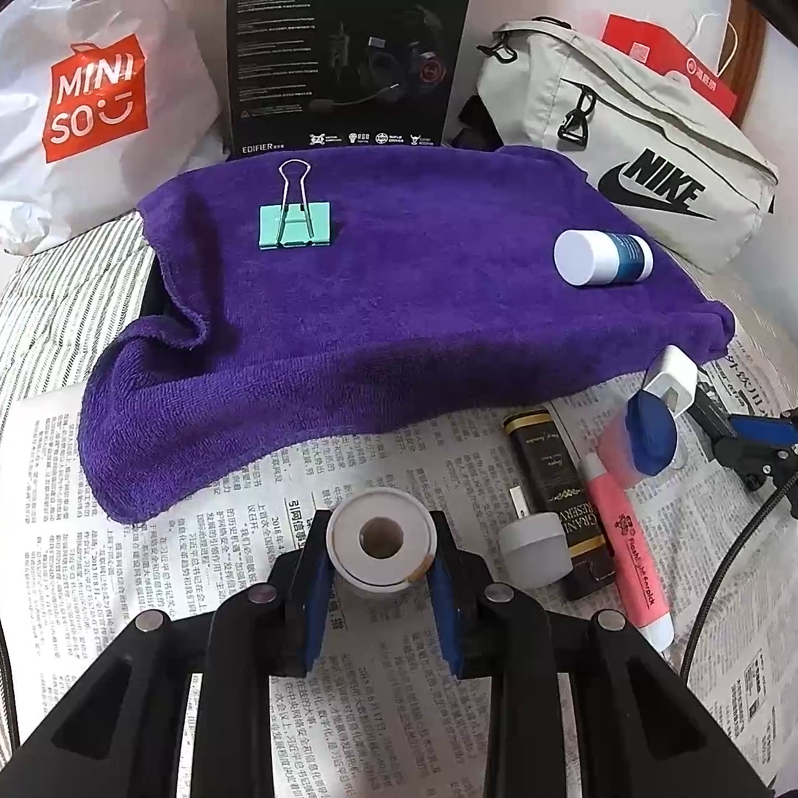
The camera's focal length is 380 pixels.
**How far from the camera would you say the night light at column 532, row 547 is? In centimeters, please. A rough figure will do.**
Approximately 11 cm.

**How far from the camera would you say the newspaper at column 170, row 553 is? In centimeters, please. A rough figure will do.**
Approximately 12 cm.

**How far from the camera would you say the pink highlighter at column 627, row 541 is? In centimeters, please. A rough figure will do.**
Approximately 12 cm.

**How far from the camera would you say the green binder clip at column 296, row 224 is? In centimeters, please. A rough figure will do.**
Approximately 19 cm.

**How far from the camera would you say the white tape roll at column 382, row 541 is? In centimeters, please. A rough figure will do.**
Approximately 11 cm.

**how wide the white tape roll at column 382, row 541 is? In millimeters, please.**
30 mm

